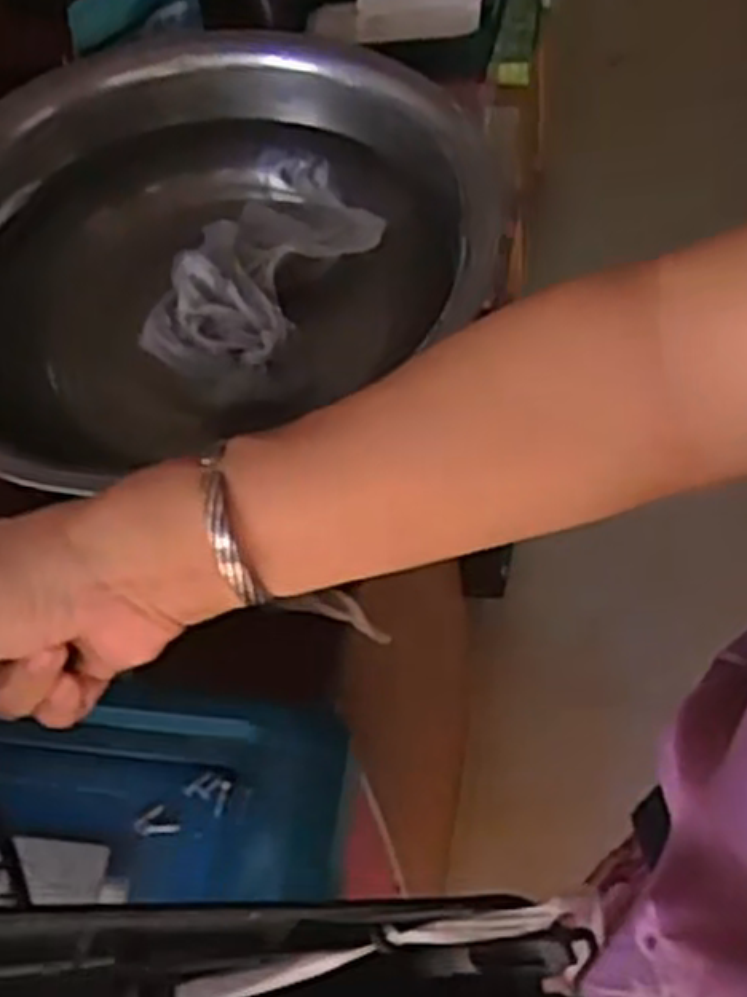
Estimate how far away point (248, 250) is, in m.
0.66
